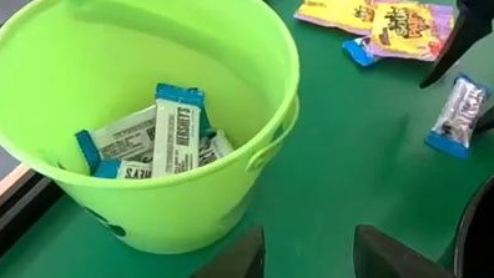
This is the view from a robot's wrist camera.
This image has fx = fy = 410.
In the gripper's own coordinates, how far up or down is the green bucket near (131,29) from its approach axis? up 55 millimetres
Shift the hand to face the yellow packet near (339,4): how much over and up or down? right 51 millimetres, then up 79 millimetres
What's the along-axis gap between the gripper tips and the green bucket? ~168 millimetres
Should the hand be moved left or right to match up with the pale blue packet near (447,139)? right
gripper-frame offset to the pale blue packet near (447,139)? right 123 millimetres, then down 26 millimetres, then forward 213 millimetres
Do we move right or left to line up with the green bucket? left
